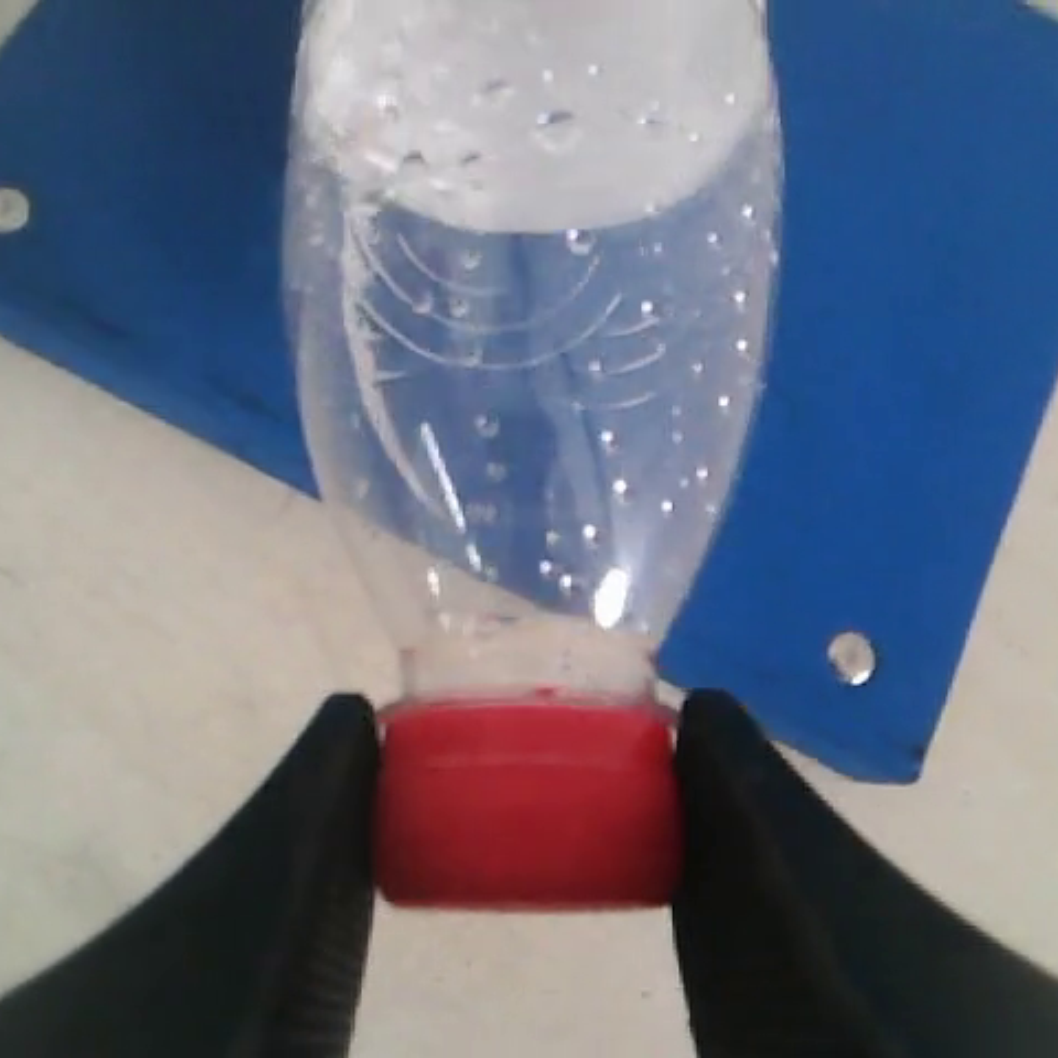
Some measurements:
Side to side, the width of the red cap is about 2 centimetres.
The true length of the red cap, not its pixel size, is 3 centimetres.
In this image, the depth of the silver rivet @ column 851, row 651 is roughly 18 centimetres.
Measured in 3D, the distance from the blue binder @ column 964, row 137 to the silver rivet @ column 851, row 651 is 10 centimetres.
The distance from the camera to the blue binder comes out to 21 centimetres.
